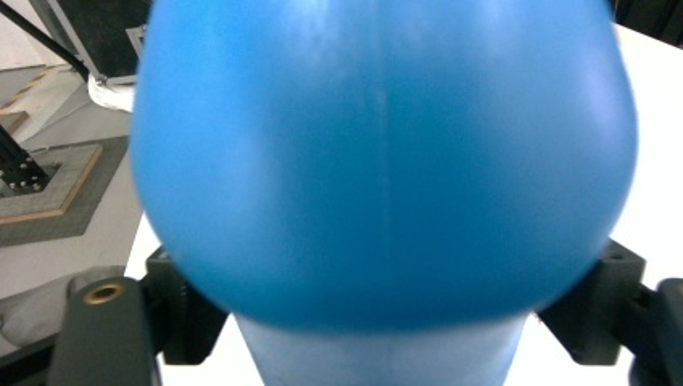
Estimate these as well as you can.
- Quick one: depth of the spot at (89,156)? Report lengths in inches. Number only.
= 57.7
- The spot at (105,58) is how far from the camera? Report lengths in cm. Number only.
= 181.4
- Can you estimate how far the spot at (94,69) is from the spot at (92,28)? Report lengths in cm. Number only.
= 20.5
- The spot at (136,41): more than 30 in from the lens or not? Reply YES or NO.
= YES.
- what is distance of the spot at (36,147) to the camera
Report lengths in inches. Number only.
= 63.4
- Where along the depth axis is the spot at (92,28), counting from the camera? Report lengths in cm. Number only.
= 172.3
